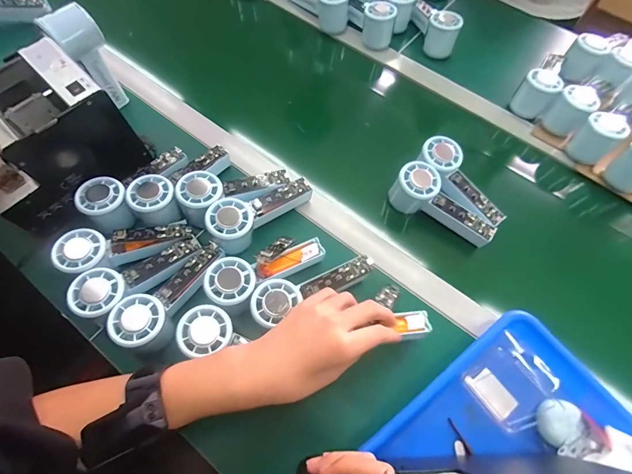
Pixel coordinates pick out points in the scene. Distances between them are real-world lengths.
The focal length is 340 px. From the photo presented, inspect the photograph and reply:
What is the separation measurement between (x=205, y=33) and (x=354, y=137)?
113.2 cm

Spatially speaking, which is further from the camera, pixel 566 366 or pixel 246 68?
pixel 246 68

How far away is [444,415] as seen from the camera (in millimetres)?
392

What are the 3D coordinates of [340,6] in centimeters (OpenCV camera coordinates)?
(4.6, -43.8, 65.4)

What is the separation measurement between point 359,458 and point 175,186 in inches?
14.40

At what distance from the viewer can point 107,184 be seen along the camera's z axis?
447 millimetres

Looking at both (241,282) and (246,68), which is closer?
(241,282)

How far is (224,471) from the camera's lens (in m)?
0.380

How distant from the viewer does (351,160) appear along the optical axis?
232.0 cm

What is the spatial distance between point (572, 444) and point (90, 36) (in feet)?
2.557

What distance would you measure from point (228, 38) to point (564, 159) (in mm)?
1418

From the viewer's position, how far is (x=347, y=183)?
7.808 ft

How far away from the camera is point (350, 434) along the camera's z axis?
40.9 cm

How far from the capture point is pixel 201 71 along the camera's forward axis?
156.4 centimetres

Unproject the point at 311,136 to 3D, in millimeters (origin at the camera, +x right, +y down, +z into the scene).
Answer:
(-29, -595, 2044)

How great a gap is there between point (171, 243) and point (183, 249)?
0.017 m

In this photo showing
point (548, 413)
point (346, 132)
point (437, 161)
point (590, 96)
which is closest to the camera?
point (548, 413)

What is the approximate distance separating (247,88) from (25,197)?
153.2 centimetres

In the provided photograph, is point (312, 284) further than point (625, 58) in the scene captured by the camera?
No

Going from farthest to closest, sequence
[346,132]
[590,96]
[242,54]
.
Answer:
[346,132] → [242,54] → [590,96]

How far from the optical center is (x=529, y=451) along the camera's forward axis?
374 mm

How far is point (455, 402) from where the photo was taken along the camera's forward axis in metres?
0.395

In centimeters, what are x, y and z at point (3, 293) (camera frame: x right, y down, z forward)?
(-56.1, 10.2, 61.9)
